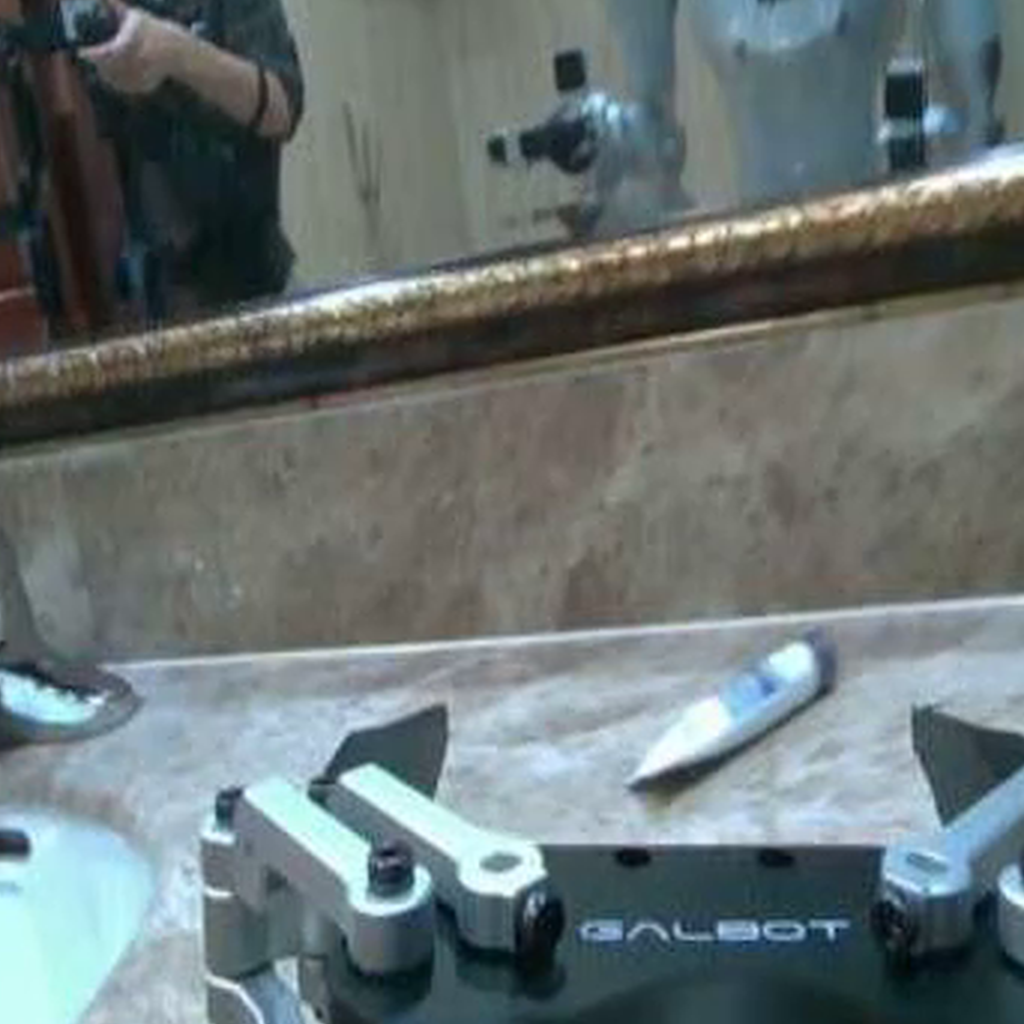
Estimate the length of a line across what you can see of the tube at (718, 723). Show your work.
Physical size ≈ 11.1 cm
Opposite edges: (633, 777), (831, 653)
Size in pixels = sqrt((831 - 633)^2 + (777 - 653)^2) = 234 px
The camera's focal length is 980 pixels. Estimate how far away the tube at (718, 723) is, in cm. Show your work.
Depth = focal length * physical size / size in pixels = 980 * 11.1 / 234 = 46.5 cm
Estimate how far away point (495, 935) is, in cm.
12.1
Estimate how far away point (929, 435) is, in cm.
52.9
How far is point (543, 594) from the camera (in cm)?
60.5
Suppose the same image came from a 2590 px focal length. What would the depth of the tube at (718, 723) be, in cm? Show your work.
Depth = focal length * physical size / size in pixels = 2590 * 11.1 / 234 = 122.9 cm
